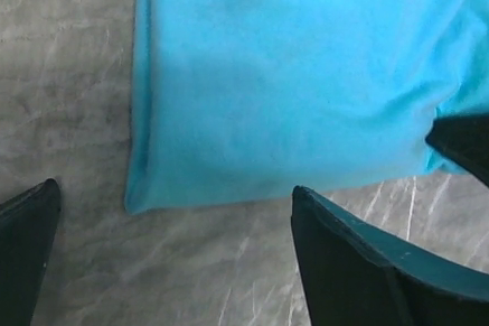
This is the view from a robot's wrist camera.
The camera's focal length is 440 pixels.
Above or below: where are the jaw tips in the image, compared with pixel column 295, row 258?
above
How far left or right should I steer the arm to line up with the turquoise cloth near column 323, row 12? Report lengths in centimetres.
right by 6.0
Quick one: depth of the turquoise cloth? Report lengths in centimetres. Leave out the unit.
17.9
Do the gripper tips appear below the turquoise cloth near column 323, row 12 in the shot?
yes
